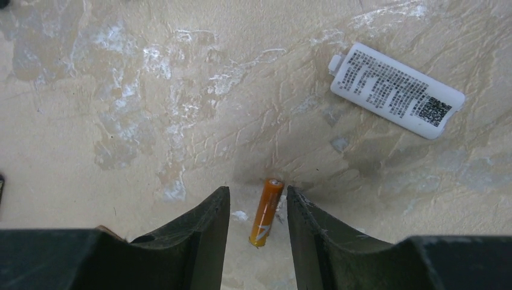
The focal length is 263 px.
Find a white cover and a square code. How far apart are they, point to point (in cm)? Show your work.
White cover: pixel (398, 91), depth ≈ 11.9 cm
Square code: pixel (433, 112), depth ≈ 11.9 cm
Gap across the image ≈ 1.9 cm
Depth gap = 11.9 - 11.9 = 0.0 cm
Total distance = sqrt(gap across the image^2 + depth gap^2) = sqrt(1.9^2 + 0.0^2) = 1.9 cm
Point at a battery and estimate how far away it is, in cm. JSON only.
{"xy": [266, 212], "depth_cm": 15.2}
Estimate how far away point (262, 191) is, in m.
0.157
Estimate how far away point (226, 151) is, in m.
0.156
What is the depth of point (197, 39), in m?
0.141
